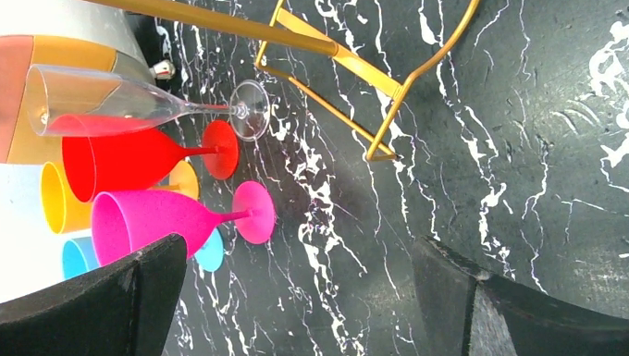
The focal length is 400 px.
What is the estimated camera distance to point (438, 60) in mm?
288

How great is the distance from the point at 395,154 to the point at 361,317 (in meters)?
0.163

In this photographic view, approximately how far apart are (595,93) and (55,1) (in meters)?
0.519

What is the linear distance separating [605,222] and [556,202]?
3.0 cm

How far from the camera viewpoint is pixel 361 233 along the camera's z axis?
0.376 meters

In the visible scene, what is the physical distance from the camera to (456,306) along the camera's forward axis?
0.102 meters

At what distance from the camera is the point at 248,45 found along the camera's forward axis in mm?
458

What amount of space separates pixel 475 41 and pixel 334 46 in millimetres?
104

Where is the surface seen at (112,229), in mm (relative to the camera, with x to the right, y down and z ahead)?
(-196, 50, 387)

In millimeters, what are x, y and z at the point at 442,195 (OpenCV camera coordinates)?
(103, 14, 320)

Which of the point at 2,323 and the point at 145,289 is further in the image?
the point at 145,289

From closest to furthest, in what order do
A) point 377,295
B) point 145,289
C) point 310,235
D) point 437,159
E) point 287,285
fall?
point 145,289, point 437,159, point 377,295, point 310,235, point 287,285

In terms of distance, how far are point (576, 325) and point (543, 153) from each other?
239 mm

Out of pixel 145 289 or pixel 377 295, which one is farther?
pixel 377 295

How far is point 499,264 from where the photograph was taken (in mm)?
294

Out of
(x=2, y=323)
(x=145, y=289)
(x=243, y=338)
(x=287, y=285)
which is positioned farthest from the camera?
(x=243, y=338)

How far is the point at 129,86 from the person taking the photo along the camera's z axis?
1.135ft

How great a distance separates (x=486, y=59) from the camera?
290 millimetres

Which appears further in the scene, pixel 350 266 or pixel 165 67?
pixel 165 67

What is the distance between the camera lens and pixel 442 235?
323 mm

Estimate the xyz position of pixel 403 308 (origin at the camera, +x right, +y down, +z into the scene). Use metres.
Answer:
(0.079, 0.116, 0.352)

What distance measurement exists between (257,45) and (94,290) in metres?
0.397

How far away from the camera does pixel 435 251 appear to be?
0.122m
